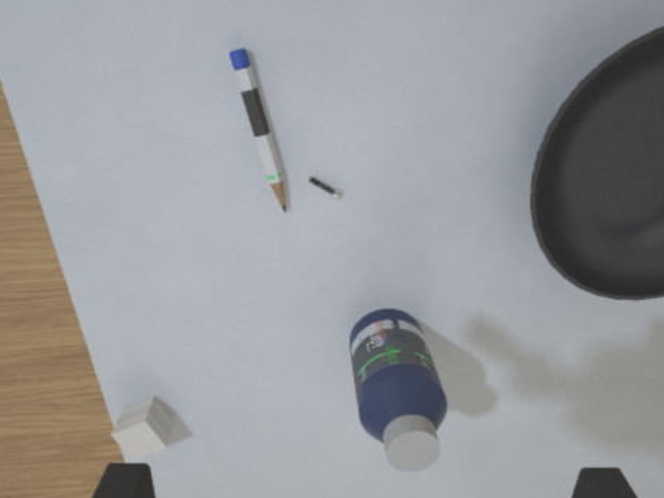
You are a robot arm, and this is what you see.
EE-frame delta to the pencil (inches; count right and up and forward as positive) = -1.9, 1.5, 9.0
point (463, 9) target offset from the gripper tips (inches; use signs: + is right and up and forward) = 2.6, 3.8, 9.6
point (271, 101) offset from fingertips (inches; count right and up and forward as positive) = -1.7, 1.9, 9.4
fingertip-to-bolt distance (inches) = 9.3
